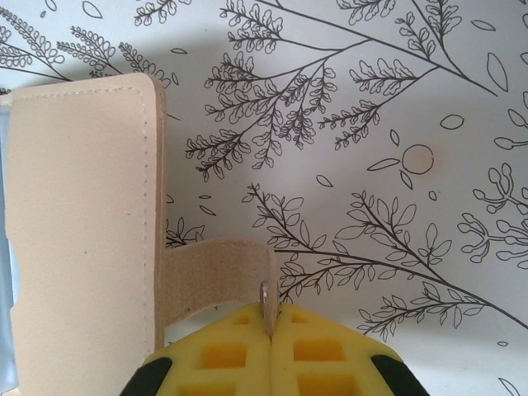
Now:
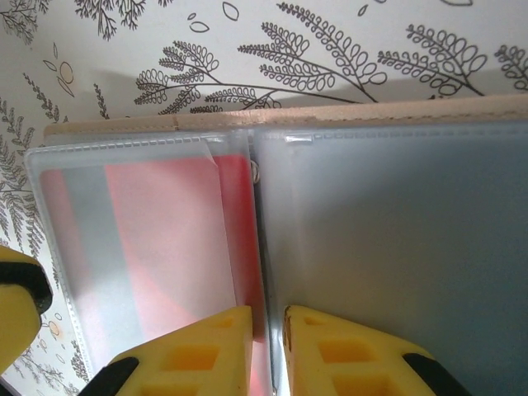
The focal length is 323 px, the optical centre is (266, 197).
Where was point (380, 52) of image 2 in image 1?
[58, 42]
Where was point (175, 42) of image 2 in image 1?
out of view
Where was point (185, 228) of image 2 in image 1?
out of view
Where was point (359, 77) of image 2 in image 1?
[47, 58]
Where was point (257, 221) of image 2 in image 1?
out of view
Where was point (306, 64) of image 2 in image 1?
[10, 47]
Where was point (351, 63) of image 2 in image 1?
[41, 48]
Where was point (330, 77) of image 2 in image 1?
[28, 57]
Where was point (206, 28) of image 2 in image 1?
out of view
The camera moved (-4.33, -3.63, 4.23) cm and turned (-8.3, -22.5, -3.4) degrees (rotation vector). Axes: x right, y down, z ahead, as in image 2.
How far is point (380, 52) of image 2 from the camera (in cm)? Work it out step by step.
Match in image 1: (58, 42)
Lens distortion: small
Without the rotation = (58, 42) rotated by (8.3, 22.5, 3.4) degrees = (208, 1)
Disparity in x = 208 − 380 = -172 px
Pixels from centre = 208 − 266 = -58 px
Depth = (focal length × move right − pixels from centre × move ahead) ÷ disparity = (323 × (-4.33) − (-58) × 4.23) ÷ (-172) = (-1398.59 − (-245.34)) ÷ (-172) = -1153.25 ÷ (-172) = 6.7 cm
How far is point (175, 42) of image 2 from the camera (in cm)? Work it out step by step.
Match in image 1: out of view, so can't triangulate
Depth by eye ≈ 8.8 cm
